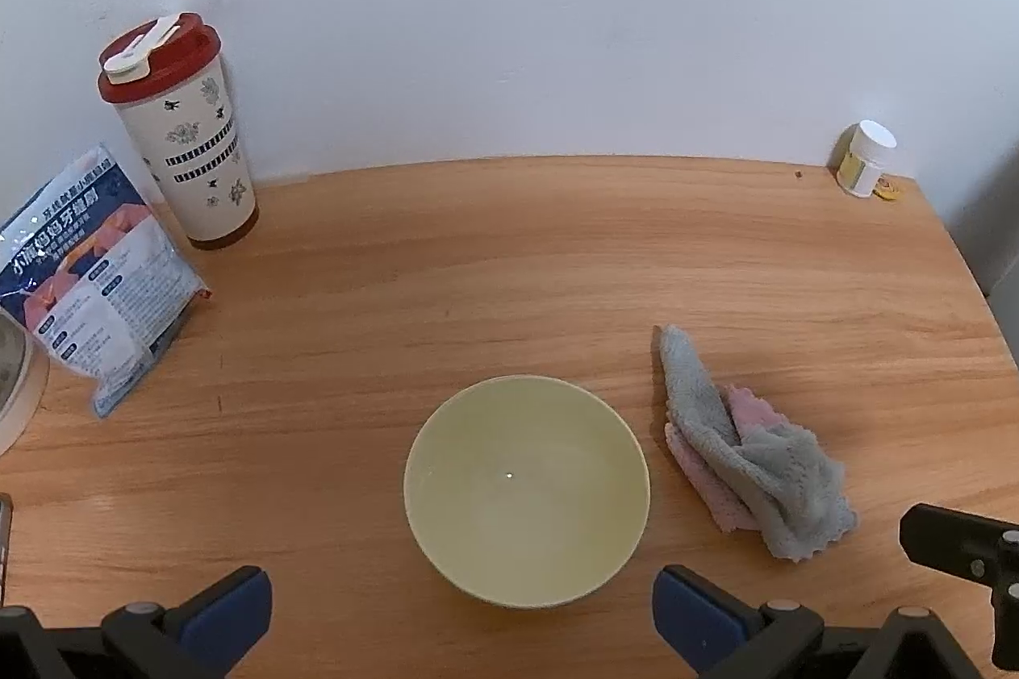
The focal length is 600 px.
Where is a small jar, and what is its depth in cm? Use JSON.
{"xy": [873, 146], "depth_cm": 39.2}
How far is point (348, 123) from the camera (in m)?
0.432
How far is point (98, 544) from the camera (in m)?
0.332
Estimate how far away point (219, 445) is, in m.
0.362
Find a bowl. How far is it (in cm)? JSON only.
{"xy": [528, 485], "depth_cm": 30.7}
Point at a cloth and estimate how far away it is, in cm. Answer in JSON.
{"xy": [774, 467], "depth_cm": 28.2}
